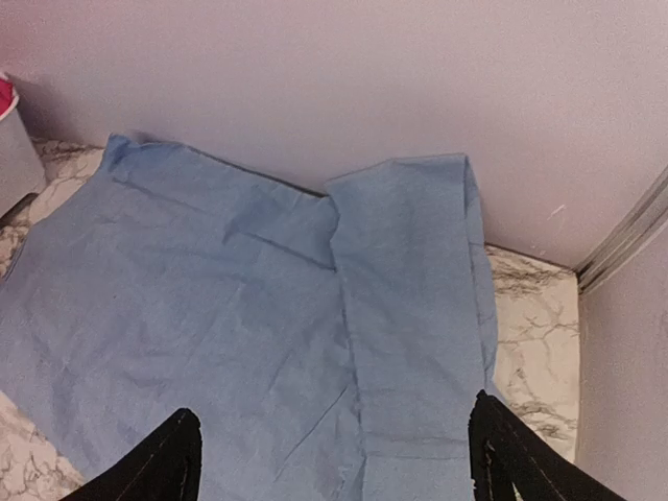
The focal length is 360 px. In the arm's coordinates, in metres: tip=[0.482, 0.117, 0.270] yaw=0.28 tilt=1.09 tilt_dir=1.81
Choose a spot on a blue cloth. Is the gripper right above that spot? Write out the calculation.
Blue cloth: pixel (320, 328)
Going straight down, the gripper lands at: (311, 463)
Error right in the image: about 0.010 m
Error up in the image: about 0.143 m
Image right, in the arm's axes = (cos(yaw), sin(yaw)) = (cos(0.28), sin(0.28)) = (0.961, 0.276)
Image up, in the arm's axes = (-sin(yaw), cos(yaw)) = (-0.276, 0.961)
Move = error right * image right + error up * image up = 0.010 * (0.961, 0.276) + 0.143 * (-0.276, 0.961) = (-0.030, 0.140) m
New position = tip + move = (0.482, 0.117) + (-0.030, 0.140) = (0.452, 0.257) m
Length of the move = sqrt((-0.030)^2 + 0.140^2) = 0.143 m
Lined up (within 0.02 m)? 0.143 >= 0.02, so no
